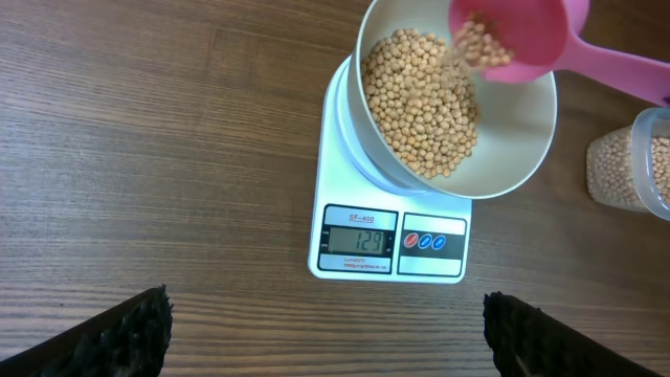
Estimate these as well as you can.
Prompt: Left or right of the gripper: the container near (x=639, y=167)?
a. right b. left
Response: a. right

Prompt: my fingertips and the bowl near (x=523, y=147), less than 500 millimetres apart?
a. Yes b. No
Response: a. Yes

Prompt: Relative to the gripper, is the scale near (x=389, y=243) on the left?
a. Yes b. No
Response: b. No

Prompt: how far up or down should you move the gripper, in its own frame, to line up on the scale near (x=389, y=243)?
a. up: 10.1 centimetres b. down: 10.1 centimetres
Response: b. down: 10.1 centimetres

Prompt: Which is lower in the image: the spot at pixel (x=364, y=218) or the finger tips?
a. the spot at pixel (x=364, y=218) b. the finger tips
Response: b. the finger tips

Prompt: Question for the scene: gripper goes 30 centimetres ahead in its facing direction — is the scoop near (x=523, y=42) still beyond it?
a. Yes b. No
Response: b. No

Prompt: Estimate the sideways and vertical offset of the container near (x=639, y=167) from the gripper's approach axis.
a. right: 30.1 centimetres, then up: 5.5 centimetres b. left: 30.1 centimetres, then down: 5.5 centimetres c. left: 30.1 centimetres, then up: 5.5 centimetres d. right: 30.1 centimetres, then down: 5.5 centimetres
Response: d. right: 30.1 centimetres, then down: 5.5 centimetres

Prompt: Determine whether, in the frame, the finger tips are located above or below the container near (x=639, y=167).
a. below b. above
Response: a. below

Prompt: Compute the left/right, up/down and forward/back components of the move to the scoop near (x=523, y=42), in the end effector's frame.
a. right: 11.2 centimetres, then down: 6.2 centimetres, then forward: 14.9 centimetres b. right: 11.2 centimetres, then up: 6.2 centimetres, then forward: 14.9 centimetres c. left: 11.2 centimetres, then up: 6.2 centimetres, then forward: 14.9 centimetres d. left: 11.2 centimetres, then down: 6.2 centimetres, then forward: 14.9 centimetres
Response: b. right: 11.2 centimetres, then up: 6.2 centimetres, then forward: 14.9 centimetres

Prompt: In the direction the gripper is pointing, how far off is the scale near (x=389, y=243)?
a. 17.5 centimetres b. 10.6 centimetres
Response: a. 17.5 centimetres

